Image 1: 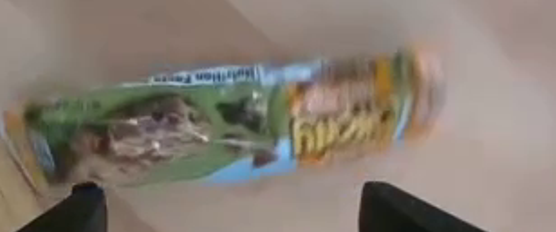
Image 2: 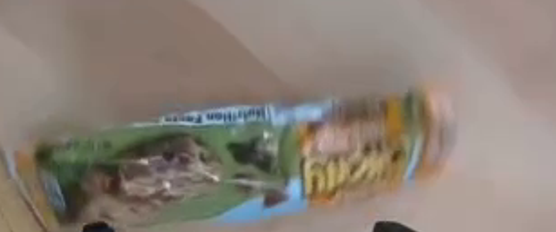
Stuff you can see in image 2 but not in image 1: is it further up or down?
Up.

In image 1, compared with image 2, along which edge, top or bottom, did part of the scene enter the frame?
Bottom.

